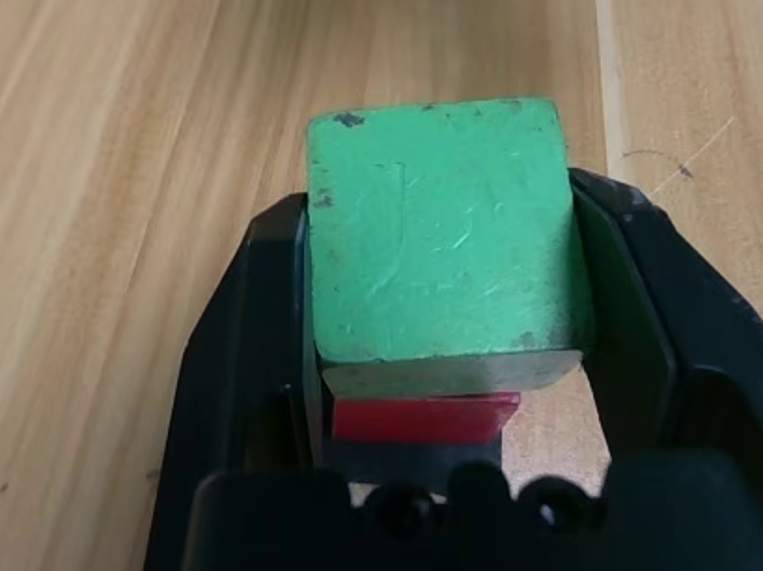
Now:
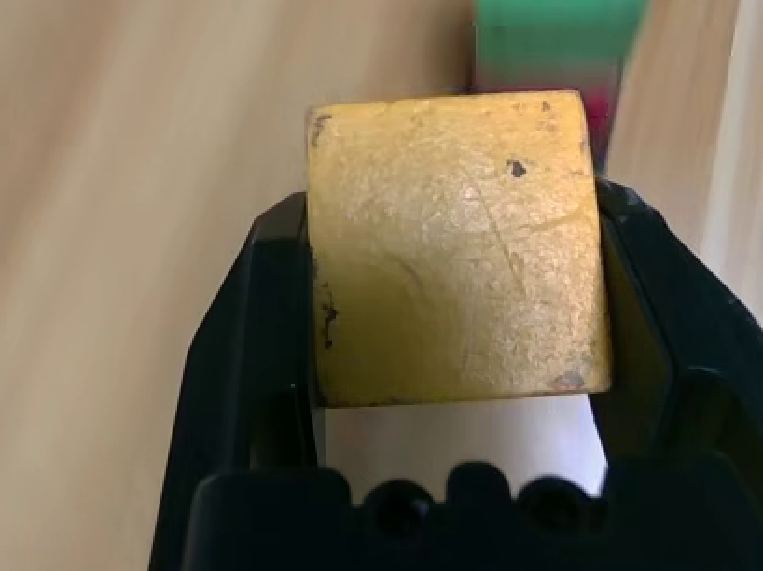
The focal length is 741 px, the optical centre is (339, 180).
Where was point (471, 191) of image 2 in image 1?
moved
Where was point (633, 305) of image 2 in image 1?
on the gripper
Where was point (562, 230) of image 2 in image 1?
moved
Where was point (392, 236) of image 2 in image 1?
moved
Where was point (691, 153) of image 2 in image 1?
[576, 453]
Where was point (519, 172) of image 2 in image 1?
moved
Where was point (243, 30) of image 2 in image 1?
[15, 326]
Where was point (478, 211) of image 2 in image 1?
moved
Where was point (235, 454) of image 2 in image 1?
on the gripper
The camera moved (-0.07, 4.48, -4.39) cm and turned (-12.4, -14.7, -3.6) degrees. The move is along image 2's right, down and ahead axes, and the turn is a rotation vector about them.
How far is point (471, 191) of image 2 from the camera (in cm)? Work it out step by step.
Match in image 1: it moved, so can't triangulate
Depth ≈ 10.3 cm
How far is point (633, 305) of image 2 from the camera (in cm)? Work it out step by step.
Match in image 1: it moves with the camera, so can't triangulate
Depth ≈ 9.0 cm
